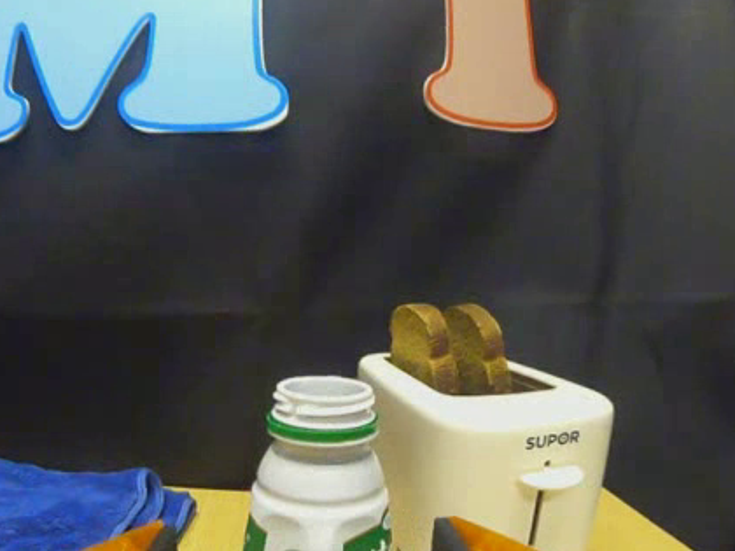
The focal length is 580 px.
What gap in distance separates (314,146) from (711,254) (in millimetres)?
433

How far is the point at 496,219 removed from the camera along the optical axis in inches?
20.06

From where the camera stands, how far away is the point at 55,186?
1.393 feet

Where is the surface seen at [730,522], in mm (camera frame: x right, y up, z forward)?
(470, -340, 528)

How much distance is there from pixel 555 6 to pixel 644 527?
59.1 centimetres

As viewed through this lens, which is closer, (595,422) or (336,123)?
(595,422)

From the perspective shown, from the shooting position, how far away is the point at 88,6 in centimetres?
41.7

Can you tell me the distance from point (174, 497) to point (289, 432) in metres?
0.325

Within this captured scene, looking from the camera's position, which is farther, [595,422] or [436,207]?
[436,207]

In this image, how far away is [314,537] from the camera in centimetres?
16.4

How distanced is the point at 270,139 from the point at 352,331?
0.203 meters

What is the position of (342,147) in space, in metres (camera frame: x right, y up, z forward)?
(-0.020, 0.126, 0.472)

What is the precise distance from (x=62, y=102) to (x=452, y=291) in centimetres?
40.2

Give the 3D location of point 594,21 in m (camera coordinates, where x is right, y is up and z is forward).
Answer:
(0.258, 0.316, 0.524)

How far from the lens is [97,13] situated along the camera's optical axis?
41.9 cm

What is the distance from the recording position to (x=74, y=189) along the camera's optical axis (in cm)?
42.8

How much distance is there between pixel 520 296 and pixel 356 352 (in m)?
0.167

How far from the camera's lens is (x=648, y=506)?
20.90 inches

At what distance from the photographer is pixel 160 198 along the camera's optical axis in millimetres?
444

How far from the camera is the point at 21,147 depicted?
41.5 cm
